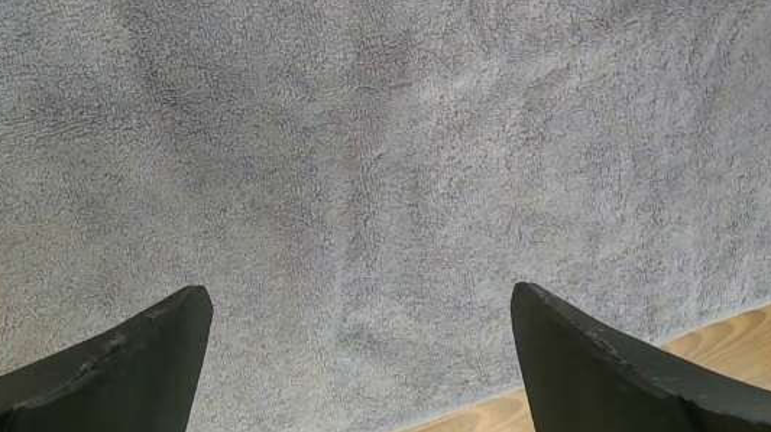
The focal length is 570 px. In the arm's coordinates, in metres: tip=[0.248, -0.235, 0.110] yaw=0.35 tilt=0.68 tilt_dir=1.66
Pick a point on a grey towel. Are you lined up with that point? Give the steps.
Grey towel: at (355, 106)
Going straight down, the gripper lands at: (308, 215)
Offset right in the image: about 0.020 m
Offset up in the image: about 0.046 m
Image right, in the arm's axes = (cos(yaw), sin(yaw)) = (cos(0.35), sin(0.35)) = (0.939, 0.343)
Image up, in the arm's axes = (-sin(yaw), cos(yaw)) = (-0.343, 0.939)
Move = offset right * image right + offset up * image up = 0.020 * (0.939, 0.343) + 0.046 * (-0.343, 0.939) = (0.003, 0.050) m
New position = tip + move = (0.248, -0.235) + (0.003, 0.050) = (0.251, -0.185) m
Distance to move = sqrt(0.003^2 + 0.050^2) = 0.050 m
Lined up (within 0.02 m)? 0.050 >= 0.02, so no
